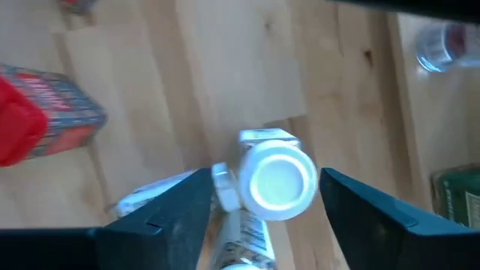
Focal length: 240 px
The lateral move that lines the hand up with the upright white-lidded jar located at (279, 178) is 9 millimetres right.
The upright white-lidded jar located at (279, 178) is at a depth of 132 millimetres.
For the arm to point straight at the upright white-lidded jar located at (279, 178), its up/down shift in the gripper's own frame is 13 millimetres down.
